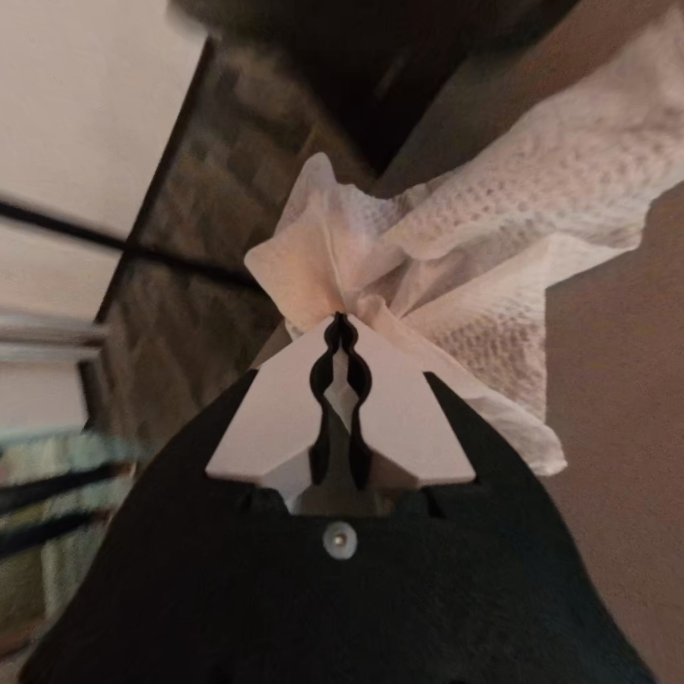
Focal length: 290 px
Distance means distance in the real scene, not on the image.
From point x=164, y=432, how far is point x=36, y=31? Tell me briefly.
The Euclidean distance from point x=164, y=432 to point x=36, y=31 measures 205 cm.
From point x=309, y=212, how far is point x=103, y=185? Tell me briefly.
The Euclidean distance from point x=309, y=212 to point x=103, y=185 measures 248 cm.
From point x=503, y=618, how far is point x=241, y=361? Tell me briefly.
The Euclidean distance from point x=503, y=618 to point x=241, y=361 measures 137 cm.
